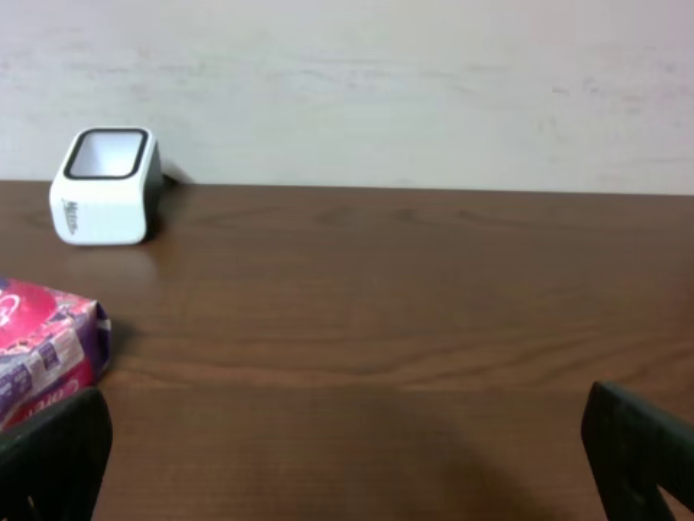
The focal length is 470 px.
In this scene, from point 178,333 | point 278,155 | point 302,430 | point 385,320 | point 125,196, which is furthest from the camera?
point 278,155

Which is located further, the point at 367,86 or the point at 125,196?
the point at 367,86

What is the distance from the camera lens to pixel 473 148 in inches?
23.91

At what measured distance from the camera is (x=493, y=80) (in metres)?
0.565

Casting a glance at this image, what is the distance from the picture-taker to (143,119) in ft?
1.862

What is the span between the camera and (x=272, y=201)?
0.573m

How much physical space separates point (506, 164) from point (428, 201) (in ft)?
0.409

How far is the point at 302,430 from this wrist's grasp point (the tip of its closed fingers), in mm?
209

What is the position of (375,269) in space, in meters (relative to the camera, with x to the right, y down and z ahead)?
(0.027, 0.009, 0.452)

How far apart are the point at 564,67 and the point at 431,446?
48.9cm

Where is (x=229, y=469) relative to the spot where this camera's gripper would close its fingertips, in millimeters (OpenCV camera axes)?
(-65, 84, 170)

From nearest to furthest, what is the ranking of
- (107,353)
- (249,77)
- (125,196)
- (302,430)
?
(302,430)
(107,353)
(125,196)
(249,77)

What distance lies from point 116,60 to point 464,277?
0.458 m

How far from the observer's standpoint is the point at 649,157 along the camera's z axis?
0.625m

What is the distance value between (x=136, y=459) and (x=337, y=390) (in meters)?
0.129

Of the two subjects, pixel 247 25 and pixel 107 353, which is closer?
pixel 107 353

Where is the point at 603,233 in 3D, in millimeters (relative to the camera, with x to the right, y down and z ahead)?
(292, -30, 536)

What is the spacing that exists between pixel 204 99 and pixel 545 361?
466 millimetres

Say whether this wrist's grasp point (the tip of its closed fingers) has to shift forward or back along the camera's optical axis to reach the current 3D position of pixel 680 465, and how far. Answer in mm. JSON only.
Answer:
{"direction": "back", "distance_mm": 23}

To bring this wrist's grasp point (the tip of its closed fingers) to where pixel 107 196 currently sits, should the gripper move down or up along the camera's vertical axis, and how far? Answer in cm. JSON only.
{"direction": "up", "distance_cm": 9.6}

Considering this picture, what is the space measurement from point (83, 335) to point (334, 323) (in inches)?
7.07

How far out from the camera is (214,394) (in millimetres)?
312

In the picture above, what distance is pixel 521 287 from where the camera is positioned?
1.427ft

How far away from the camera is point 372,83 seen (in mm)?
560

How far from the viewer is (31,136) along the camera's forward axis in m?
0.572

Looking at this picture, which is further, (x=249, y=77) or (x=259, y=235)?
(x=249, y=77)

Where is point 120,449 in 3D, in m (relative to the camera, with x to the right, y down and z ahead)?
(-0.133, 0.111, 0.273)
